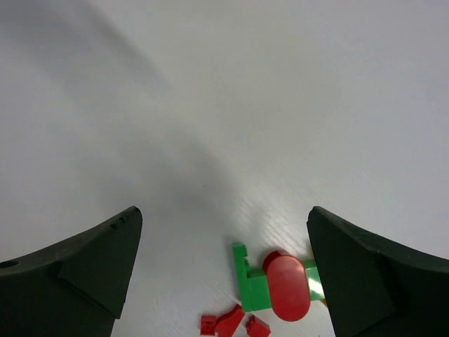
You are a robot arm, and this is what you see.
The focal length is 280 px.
Query: Side offset from my fingertips to the green lego near 316,288? Tell me briefly.
Result: 8.8 cm right, roughly.
Query: How much further along its pointing direction must the tool tip go to reach the level of the green lego near 316,288? Tell me briefly.
Result: 1.0 cm more.
